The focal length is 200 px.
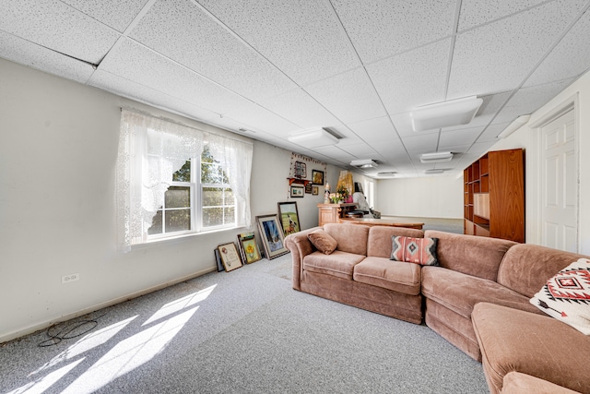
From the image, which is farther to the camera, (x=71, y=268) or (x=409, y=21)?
(x=71, y=268)

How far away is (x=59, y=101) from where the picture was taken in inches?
78.3

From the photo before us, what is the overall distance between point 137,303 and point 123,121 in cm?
212

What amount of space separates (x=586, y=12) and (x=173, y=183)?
397 centimetres

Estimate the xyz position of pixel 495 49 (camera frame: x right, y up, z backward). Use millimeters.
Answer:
(1481, 1089, -1508)

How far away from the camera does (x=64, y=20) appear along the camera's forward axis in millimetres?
1307

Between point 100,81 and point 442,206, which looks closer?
point 100,81

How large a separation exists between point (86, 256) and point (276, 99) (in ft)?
8.62

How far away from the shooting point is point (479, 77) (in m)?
1.87

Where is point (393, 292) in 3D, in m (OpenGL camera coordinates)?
(1.01, -0.97, -2.09)

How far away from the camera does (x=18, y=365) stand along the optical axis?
4.92 ft

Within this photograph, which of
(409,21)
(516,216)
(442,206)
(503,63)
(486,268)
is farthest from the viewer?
(442,206)

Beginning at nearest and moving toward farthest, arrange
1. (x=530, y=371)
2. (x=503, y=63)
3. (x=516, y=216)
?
(x=530, y=371), (x=503, y=63), (x=516, y=216)

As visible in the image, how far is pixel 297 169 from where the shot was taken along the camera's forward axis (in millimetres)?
5160

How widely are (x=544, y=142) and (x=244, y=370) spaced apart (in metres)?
4.16

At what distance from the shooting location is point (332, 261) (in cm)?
249

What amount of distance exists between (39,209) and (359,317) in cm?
324

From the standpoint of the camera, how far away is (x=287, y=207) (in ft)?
16.0

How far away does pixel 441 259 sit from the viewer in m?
2.33

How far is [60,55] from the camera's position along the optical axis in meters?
1.66

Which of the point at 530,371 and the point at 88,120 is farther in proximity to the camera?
the point at 88,120

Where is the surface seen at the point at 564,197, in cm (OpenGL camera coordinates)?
(290, -1, -220)

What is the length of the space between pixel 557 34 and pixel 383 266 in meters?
2.19
